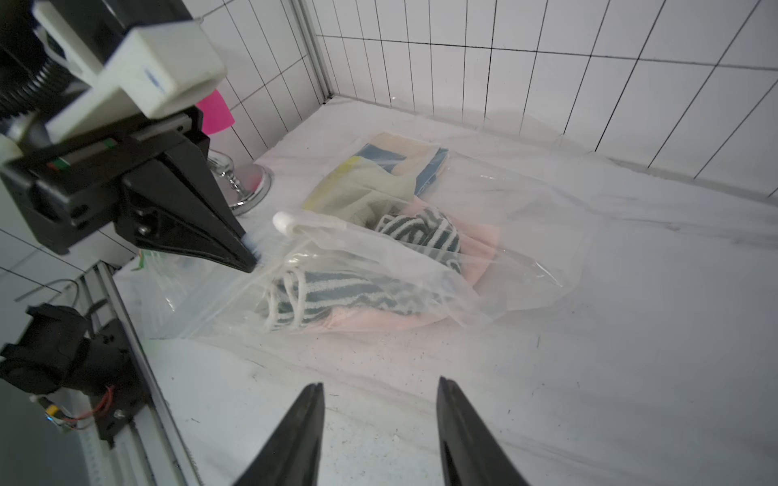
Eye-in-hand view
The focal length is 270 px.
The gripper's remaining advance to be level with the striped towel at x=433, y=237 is 312 mm.
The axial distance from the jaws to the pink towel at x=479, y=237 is 331 mm.
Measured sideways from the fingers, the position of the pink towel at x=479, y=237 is 156 mm to the right.
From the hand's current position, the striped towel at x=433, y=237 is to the right.
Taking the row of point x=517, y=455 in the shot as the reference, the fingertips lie above it.
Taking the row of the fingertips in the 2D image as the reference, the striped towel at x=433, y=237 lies above it.
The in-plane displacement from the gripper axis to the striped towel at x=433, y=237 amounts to 79 mm to the right and 90 mm down.
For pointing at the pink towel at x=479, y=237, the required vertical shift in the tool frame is down.
